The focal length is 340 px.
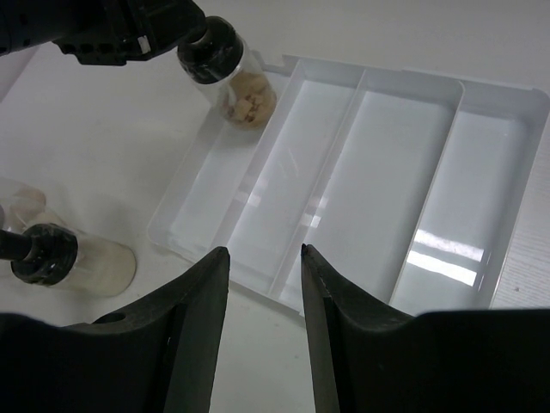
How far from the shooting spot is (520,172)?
310mm

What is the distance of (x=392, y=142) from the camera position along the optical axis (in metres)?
0.358

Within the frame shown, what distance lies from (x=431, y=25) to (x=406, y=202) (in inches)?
8.96

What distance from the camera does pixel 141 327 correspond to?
0.063m

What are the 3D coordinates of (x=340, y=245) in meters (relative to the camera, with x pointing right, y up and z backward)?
(0.064, -0.036, -0.338)

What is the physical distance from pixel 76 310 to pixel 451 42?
0.540 m

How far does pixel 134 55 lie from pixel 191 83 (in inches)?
11.05

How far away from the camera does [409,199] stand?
333 mm

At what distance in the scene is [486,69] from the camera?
0.360 meters

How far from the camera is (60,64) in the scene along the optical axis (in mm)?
584

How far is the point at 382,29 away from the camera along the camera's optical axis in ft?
1.365

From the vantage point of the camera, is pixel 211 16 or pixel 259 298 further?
pixel 259 298

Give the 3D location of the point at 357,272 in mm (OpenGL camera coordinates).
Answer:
(78, -60, -324)

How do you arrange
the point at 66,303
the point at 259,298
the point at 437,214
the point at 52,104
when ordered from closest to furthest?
the point at 437,214 → the point at 259,298 → the point at 66,303 → the point at 52,104

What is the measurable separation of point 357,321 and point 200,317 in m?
0.045

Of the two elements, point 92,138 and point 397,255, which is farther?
point 92,138

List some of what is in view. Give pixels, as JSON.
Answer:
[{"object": "clear glass jar", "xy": [19, 204]}]

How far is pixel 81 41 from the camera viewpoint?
20.8 centimetres
